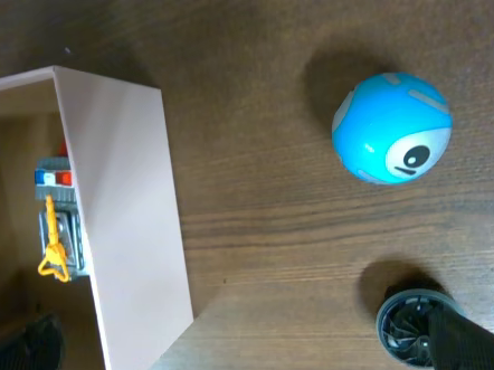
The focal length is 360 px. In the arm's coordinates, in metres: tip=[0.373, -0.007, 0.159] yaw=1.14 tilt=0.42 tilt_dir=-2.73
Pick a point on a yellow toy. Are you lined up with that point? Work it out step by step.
Yellow toy: at (55, 253)
Where the gripper would land: (315, 215)
Error right in the picture ≈ -0.153 m
Error up in the picture ≈ -0.021 m
Picture right, in the arm's axes = (cos(yaw), sin(yaw)) = (cos(1.14), sin(1.14)) = (0.418, 0.909)
Picture up, in the arm's axes = (-sin(yaw), cos(yaw)) = (-0.909, 0.418)
Move = error right × picture right + error up × picture up = -0.153 × (0.418, 0.909) + (-0.021) × (-0.909, 0.418) = (-0.045, -0.148) m
Goal = tip + move = (0.373, -0.007) + (-0.045, -0.148) = (0.328, -0.155) m
Length of the move = √((-0.045)² + (-0.148)²) = 0.155 m
Lined up (within 0.02 m)? 0.155 ≥ 0.02, so no
